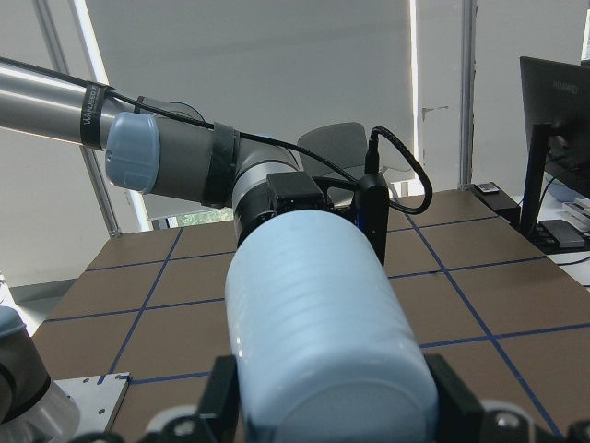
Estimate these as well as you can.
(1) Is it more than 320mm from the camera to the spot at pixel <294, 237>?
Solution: No.
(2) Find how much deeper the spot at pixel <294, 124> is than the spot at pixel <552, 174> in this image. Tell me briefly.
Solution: Estimated 1020mm.
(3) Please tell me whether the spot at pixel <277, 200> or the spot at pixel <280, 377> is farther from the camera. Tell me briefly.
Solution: Farther: the spot at pixel <277, 200>
